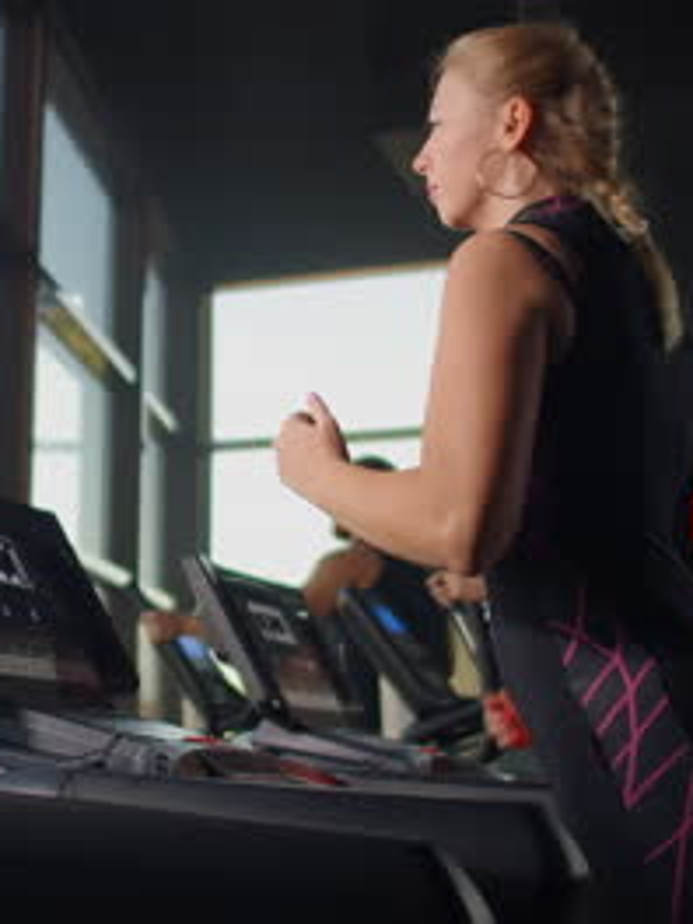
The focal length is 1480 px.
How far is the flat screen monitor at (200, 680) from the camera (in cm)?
308.4
